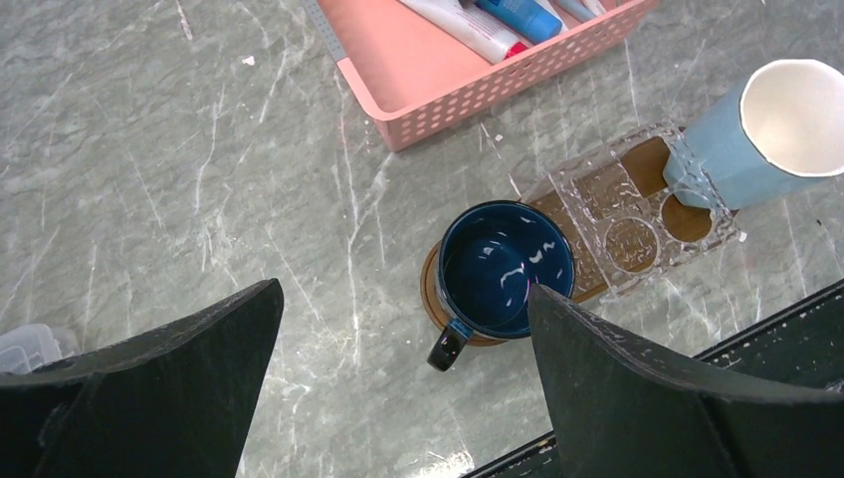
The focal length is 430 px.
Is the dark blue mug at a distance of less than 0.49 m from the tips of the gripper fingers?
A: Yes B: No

A

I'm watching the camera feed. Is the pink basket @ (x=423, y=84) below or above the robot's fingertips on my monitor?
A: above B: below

A

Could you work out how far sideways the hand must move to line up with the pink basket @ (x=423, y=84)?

0.006 m to the right.

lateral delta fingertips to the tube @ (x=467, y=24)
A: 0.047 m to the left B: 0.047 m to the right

B

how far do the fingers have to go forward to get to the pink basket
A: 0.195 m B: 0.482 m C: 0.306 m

C

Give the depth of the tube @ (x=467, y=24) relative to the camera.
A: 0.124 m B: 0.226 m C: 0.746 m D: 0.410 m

D

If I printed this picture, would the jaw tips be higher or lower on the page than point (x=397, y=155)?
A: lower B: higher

A

